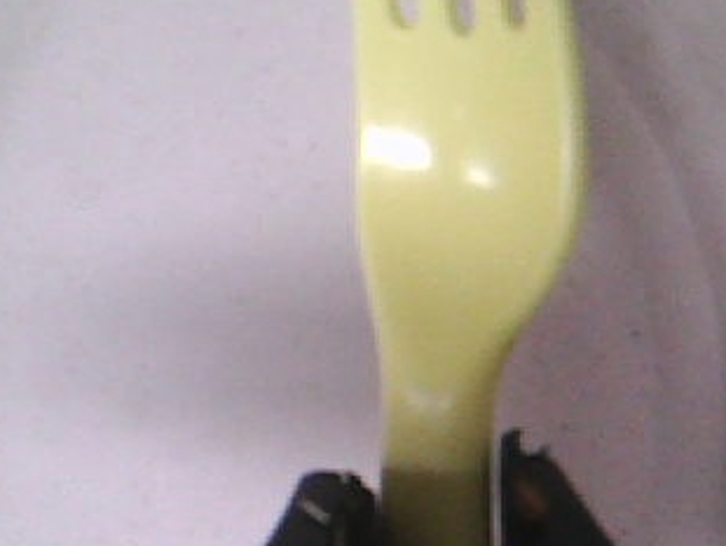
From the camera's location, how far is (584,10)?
0.489 feet

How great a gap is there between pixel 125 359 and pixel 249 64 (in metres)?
0.05

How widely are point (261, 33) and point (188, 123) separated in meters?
0.02

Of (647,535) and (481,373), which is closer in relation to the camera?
(481,373)

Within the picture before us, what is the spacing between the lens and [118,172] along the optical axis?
16.3cm

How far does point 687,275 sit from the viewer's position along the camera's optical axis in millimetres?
154

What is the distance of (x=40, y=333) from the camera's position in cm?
16.9

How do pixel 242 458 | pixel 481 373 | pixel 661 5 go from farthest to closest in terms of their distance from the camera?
pixel 242 458 > pixel 661 5 > pixel 481 373

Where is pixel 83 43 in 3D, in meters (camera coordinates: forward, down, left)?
(0.161, -0.032, 0.039)

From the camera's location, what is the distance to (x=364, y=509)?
106mm

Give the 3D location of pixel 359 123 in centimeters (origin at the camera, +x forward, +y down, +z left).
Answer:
(11.9, -1.6, 0.0)

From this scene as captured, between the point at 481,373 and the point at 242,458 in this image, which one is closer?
the point at 481,373

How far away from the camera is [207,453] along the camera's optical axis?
6.62 inches

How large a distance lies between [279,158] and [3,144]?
0.04 meters

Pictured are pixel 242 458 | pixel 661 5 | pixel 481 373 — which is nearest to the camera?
pixel 481 373

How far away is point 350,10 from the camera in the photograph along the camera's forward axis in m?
0.15

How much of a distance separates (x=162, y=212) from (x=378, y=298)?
55 millimetres

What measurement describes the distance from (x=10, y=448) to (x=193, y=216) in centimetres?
4.5

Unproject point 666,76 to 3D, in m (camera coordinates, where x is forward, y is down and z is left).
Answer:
(0.149, -0.026, -0.040)

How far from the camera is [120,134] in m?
0.16

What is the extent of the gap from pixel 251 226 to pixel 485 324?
55mm

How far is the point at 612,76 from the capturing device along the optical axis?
0.493 ft
